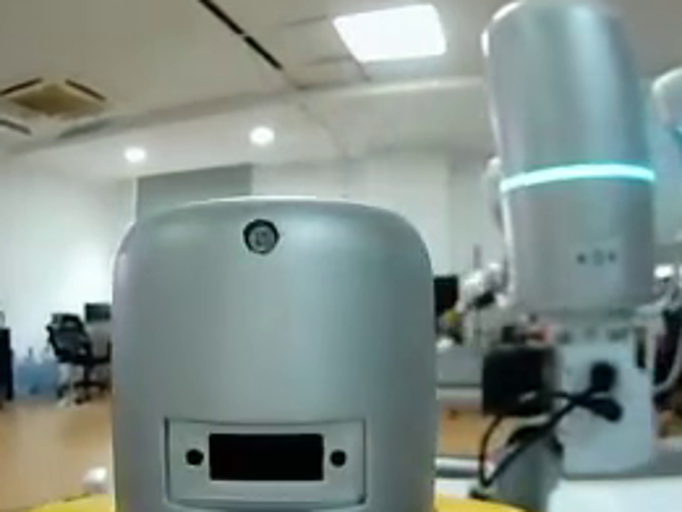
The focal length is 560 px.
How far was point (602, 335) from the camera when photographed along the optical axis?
29.2 centimetres

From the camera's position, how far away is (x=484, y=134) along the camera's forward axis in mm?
4967

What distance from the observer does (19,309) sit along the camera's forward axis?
4.666 m

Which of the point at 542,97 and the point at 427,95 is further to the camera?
the point at 427,95

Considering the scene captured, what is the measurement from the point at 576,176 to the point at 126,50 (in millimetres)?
3617

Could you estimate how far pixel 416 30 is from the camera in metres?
3.242

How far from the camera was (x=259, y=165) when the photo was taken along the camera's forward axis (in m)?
5.512

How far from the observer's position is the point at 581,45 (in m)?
0.282

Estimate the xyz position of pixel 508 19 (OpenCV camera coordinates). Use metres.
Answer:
(0.105, -0.144, 0.307)

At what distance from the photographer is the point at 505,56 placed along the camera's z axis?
12.11 inches

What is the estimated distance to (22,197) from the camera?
477.9 cm

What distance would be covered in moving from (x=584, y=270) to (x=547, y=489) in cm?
12.8

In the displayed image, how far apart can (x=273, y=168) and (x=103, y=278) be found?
2.178 meters

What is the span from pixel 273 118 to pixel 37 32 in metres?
2.149

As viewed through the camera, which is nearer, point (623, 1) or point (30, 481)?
point (30, 481)

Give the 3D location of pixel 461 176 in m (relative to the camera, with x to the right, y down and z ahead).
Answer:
(1.133, -0.744, 5.083)

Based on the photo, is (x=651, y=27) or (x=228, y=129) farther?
(x=228, y=129)
